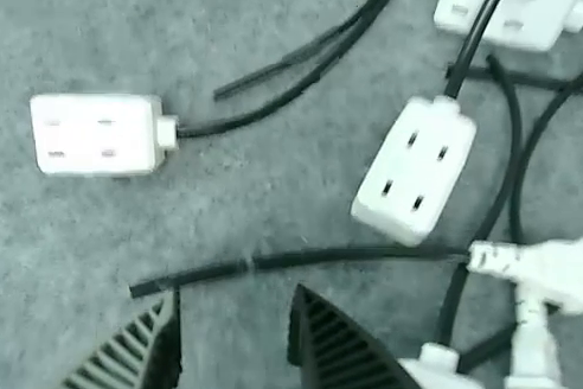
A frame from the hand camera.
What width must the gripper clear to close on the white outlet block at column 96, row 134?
3 cm
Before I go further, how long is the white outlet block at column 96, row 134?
6 cm
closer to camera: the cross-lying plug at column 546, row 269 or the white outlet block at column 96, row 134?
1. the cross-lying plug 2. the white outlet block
1.
